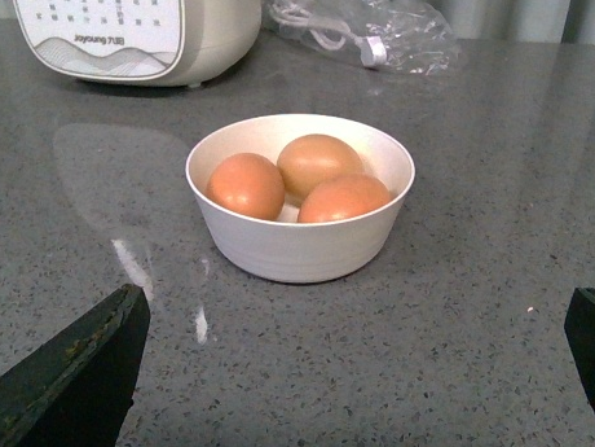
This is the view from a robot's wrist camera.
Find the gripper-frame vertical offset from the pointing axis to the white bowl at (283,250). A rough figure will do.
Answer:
7 cm down
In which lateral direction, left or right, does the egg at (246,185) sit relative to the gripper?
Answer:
Left
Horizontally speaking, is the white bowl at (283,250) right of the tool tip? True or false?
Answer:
False
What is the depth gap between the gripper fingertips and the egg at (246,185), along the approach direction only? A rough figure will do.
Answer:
15 cm
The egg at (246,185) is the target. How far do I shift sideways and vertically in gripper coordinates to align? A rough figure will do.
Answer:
4 cm left; 6 cm down
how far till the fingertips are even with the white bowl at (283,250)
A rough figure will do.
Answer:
11 cm
